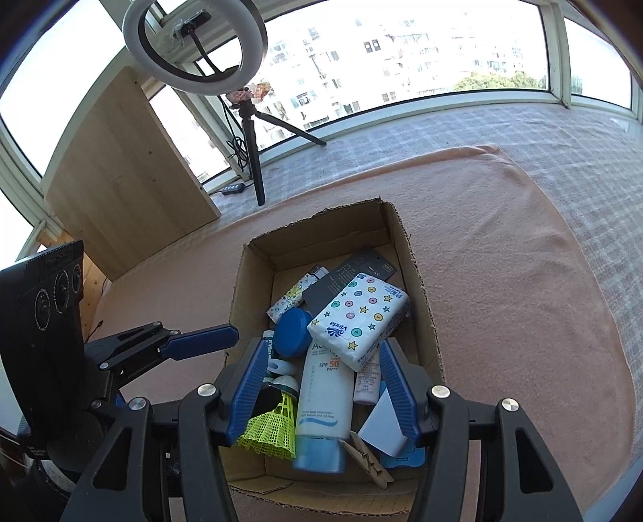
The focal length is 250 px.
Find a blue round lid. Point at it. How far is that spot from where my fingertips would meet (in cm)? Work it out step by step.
Where the fingertips would meet: pixel (324, 346), depth: about 12.9 cm
Blue round lid: pixel (293, 331), depth: about 22.9 cm
Forward = object depth - fingertip depth = 22.9 - 12.9 = 10.0 cm
Right of the fingertips: about -2.8 cm
Down from the fingertips: about 1.4 cm
Distance = sqrt(forward^2 + right^2 + down^2) = sqrt(10.0^2 + (-2.8)^2 + 1.4^2) = 10.5 cm
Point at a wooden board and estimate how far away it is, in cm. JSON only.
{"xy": [121, 173], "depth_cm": 37.2}
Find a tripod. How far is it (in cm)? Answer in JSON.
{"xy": [249, 133], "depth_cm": 36.5}
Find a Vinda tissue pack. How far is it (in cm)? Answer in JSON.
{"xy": [358, 321], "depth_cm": 18.8}
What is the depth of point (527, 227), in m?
0.211
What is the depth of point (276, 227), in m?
0.373
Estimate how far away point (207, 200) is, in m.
0.449
